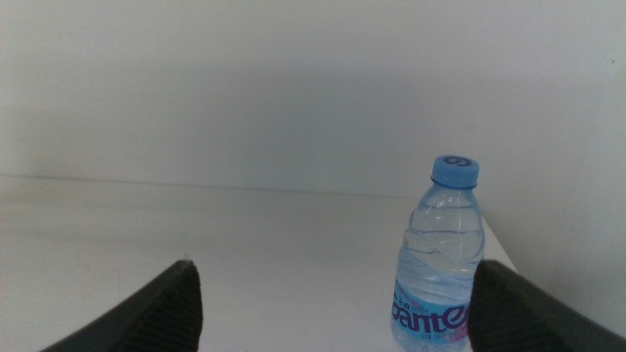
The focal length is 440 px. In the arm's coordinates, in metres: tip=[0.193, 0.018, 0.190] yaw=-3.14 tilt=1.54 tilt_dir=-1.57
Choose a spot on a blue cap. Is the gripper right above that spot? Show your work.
Blue cap: at (455, 169)
Spot straight below the gripper: below the picture
Offset right in the picture ≈ 0.094 m
Offset up in the picture ≈ 0.191 m
Picture right, in the arm's axes = (cos(yaw), sin(yaw)) = (cos(-3.14), sin(-3.14)) = (-1.000, -0.002)
Picture up, in the arm's axes = (-sin(yaw), cos(yaw)) = (0.002, -1.000)
Move = offset right · picture right + offset up · picture up = 0.094 · (-1.000, -0.002) + 0.191 · (0.002, -1.000) = (-0.094, -0.191) m
New position = tip + move = (0.193, 0.018) + (-0.094, -0.191) = (0.099, -0.173) m
Length of the move = √((-0.094)² + (-0.191)²) = 0.213 m
Lined up (within 0.02 m)? 0.213 ≥ 0.02, so no
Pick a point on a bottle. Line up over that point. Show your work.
Bottle: at (440, 255)
Spot straight below the gripper: below the picture
Offset right in the picture ≈ 0.093 m
Offset up in the picture ≈ 0.183 m
Picture right, in the arm's axes = (cos(yaw), sin(yaw)) = (cos(-3.14), sin(-3.14)) = (-1.000, -0.002)
Picture up, in the arm's axes = (-sin(yaw), cos(yaw)) = (0.002, -1.000)
Move = offset right · picture right + offset up · picture up = 0.093 · (-1.000, -0.002) + 0.183 · (0.002, -1.000) = (-0.093, -0.183) m
New position = tip + move = (0.193, 0.018) + (-0.093, -0.183) = (0.100, -0.165) m
Length of the move = √((-0.093)² + (-0.183)²) = 0.205 m
Lined up already (within 0.02 m)? 0.205 ≥ 0.02, so no
